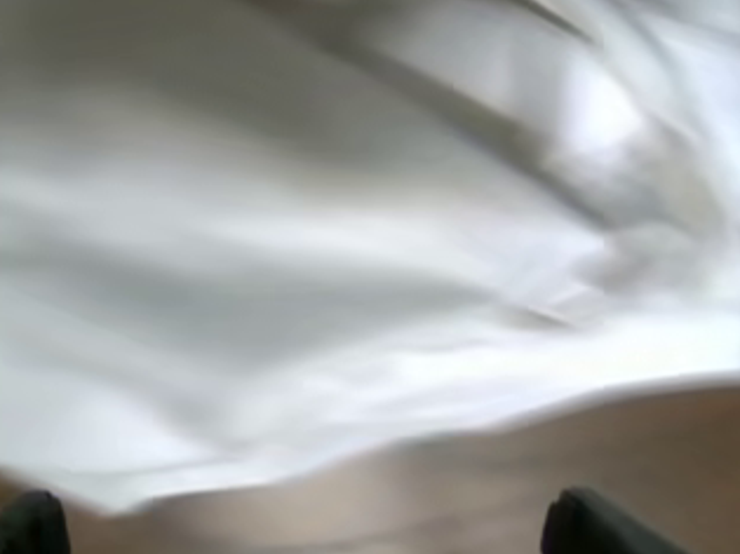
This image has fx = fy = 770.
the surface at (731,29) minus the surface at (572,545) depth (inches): 6
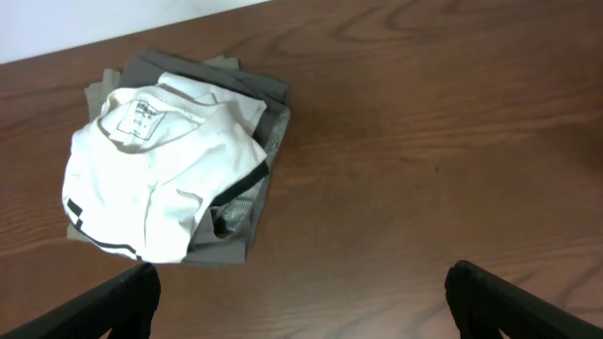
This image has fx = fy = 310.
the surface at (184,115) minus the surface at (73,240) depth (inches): -4
